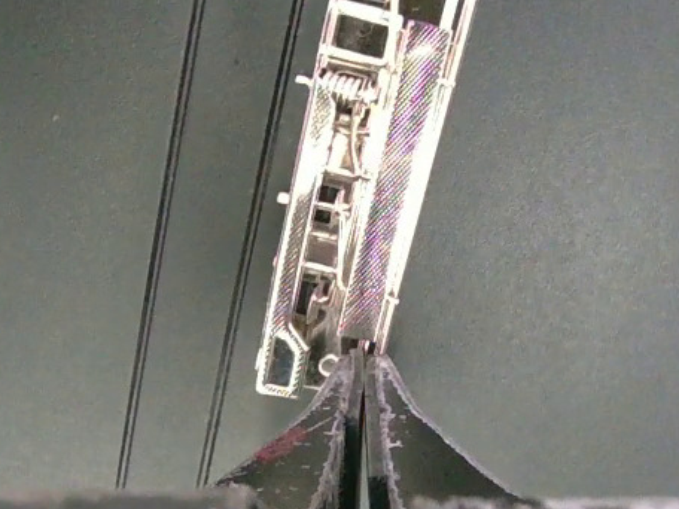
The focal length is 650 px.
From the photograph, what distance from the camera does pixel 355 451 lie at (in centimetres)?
9.0

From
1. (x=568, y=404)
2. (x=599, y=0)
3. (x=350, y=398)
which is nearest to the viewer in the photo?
(x=350, y=398)

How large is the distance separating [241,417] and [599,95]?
112 millimetres

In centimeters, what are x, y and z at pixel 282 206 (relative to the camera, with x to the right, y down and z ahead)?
(-1.3, -1.1, 14.6)

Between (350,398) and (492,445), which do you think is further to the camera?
(492,445)

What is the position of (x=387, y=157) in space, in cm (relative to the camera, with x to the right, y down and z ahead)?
(1.1, -2.1, 13.9)

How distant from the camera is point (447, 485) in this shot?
0.075 m

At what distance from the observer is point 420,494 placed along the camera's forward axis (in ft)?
0.237

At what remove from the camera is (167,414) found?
15.9 cm

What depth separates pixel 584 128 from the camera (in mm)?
140

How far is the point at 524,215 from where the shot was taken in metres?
0.145

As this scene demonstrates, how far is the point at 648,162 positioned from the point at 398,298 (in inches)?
2.54

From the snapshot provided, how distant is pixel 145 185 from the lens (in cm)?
14.7

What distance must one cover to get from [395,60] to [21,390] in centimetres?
11.7

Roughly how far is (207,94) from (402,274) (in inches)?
2.30

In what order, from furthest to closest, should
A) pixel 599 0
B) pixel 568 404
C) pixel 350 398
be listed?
pixel 568 404
pixel 599 0
pixel 350 398

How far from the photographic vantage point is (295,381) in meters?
0.152

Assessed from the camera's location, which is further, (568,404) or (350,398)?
(568,404)

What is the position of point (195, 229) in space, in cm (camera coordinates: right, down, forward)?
(-3.2, -0.5, 14.8)

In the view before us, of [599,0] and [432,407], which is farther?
[432,407]

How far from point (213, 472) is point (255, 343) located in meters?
0.037

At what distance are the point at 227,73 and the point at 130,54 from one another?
0.068ft

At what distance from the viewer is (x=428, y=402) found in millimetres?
156
